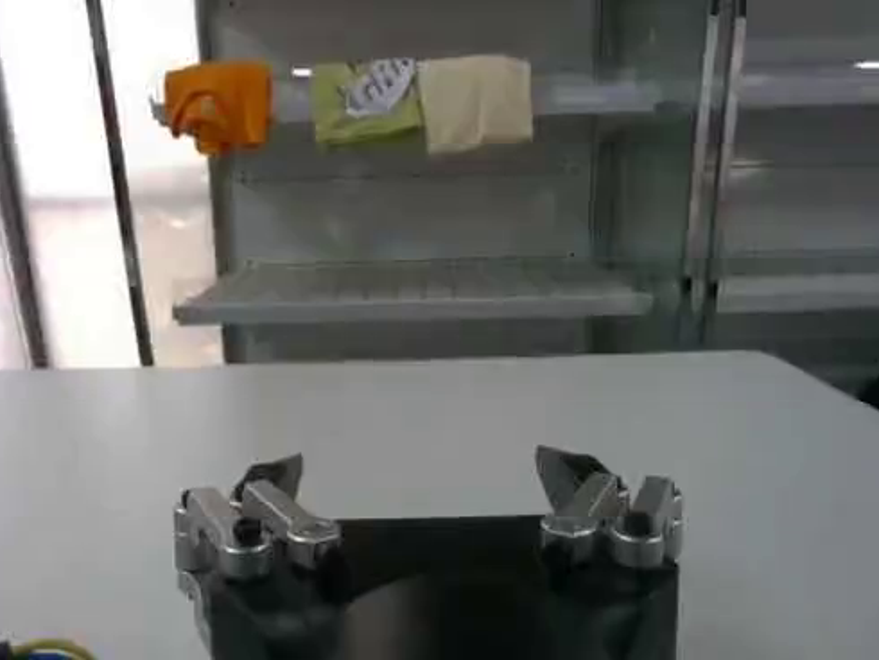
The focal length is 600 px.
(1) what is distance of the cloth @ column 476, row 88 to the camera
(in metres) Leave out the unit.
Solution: 1.009
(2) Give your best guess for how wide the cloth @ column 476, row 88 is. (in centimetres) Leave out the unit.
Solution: 18.3
